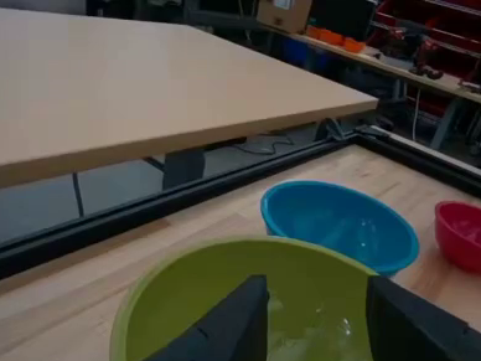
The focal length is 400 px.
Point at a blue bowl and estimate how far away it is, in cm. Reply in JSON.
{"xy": [320, 212], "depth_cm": 43.6}
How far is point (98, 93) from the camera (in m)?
0.585
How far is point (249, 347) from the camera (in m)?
0.075
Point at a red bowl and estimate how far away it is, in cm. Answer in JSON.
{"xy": [466, 248], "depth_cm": 45.7}
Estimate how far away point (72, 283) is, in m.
0.321
